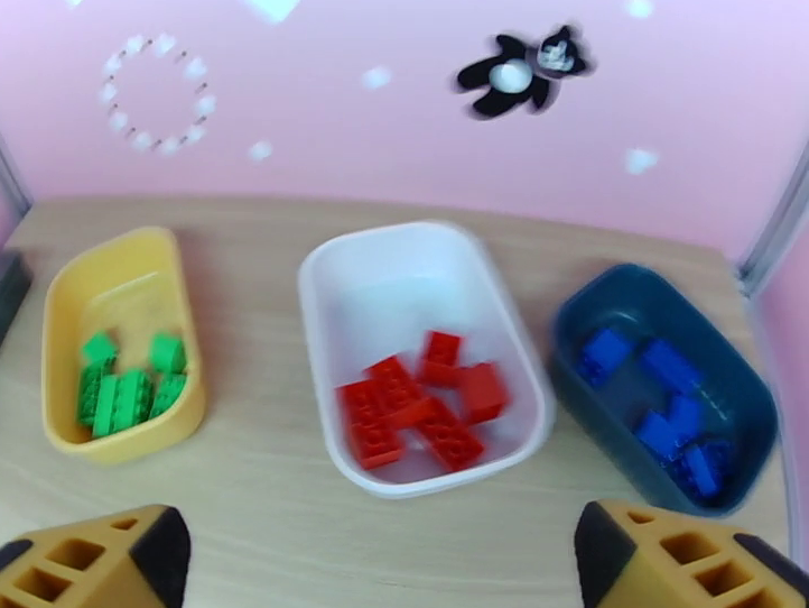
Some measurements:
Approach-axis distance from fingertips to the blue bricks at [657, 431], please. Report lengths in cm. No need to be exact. ~19cm
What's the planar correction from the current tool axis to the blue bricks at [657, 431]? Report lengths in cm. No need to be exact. Right 24cm, then down 16cm
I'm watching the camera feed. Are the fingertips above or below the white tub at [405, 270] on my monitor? Below
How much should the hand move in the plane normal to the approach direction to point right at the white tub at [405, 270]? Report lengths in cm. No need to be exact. Right 3cm, then down 10cm
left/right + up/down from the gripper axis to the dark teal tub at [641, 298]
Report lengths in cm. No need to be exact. Right 27cm, then down 10cm
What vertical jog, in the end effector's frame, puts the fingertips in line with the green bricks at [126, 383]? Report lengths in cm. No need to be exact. Down 16cm
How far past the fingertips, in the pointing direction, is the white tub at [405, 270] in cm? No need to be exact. ~38cm
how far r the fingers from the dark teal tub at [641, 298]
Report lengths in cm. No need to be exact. ~43cm
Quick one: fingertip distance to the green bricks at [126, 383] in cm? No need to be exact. ~37cm
